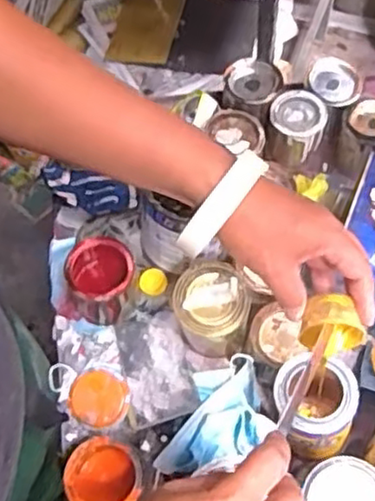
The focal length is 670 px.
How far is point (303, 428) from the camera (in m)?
0.587
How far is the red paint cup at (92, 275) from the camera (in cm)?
73.0
